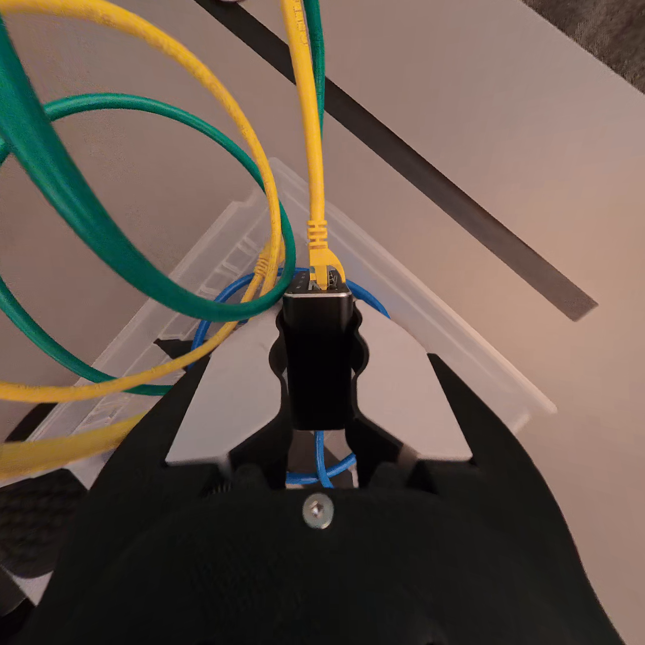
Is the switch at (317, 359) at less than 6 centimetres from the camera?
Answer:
nope
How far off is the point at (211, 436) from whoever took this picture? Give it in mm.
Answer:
It's 68 millimetres away.
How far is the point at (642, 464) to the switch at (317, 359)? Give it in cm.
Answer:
31.9 centimetres
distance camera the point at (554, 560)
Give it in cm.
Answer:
Maybe 4.7 centimetres.
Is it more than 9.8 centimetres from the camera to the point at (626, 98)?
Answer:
yep
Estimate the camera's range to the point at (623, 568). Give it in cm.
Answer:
It's about 23.4 centimetres away.
